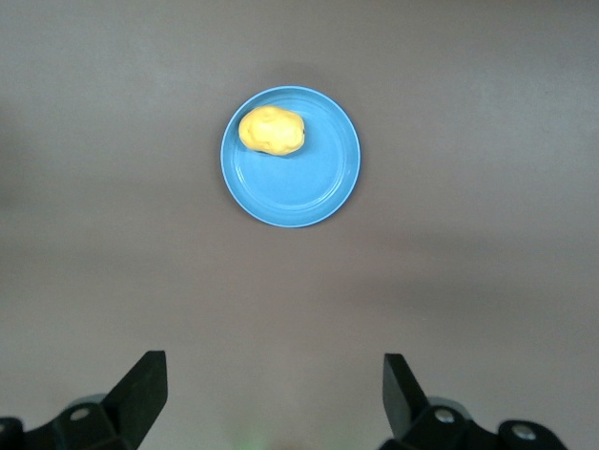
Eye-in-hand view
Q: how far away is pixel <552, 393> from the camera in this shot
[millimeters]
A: Estimated at 619 mm.
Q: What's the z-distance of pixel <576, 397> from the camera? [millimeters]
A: It's 620 mm away.
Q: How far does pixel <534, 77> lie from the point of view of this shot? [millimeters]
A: Around 522 mm.
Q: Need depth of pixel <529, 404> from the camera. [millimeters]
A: Roughly 624 mm.
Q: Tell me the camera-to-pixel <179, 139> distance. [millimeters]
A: Close to 550 mm.
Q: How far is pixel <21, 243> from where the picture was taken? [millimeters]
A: 587 mm, roughly.
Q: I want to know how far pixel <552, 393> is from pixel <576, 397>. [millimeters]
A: Just about 42 mm.
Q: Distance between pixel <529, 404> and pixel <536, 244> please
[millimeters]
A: Roughly 286 mm in a straight line.
